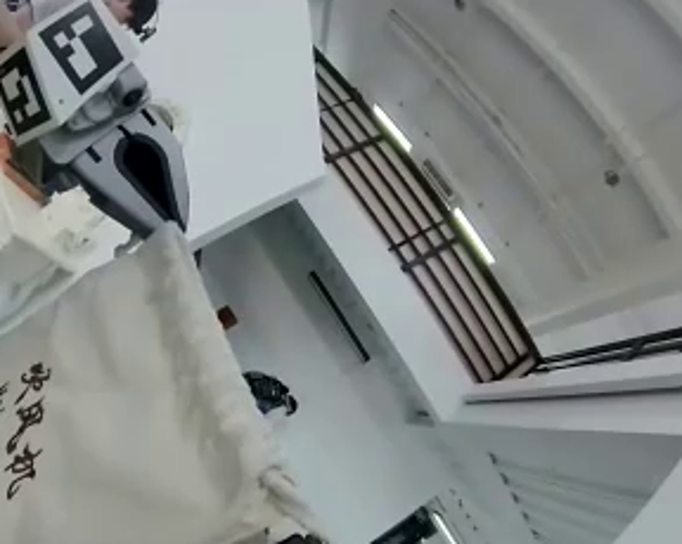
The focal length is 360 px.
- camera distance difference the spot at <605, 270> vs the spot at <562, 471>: 2.6 meters
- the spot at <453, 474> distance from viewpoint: 3.8 meters
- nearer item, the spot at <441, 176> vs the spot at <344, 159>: the spot at <344, 159>
